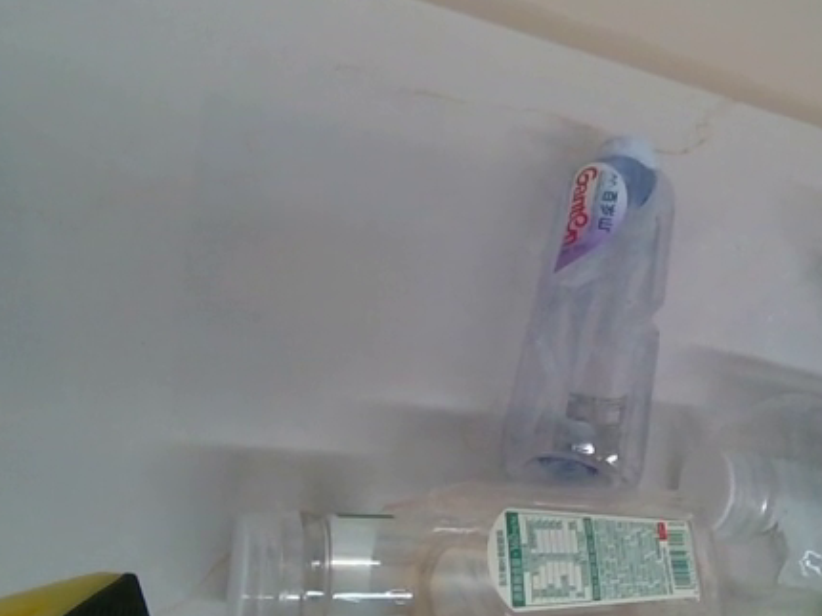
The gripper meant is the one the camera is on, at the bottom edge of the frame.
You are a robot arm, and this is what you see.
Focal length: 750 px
How far to the side of the end effector does the white-capped bottle seen at x=585, y=377 lie? Use a full sentence.
=> With respect to the gripper tips, the lateral displacement of the white-capped bottle seen at x=585, y=377 is 2.7cm to the right.
How far is the white-capped bottle seen at x=585, y=377 beyond where the jaws currently end, along the gripper axis? Use a full sentence.
=> The approach-axis offset between the TCP and the white-capped bottle seen at x=585, y=377 is 18.5cm.
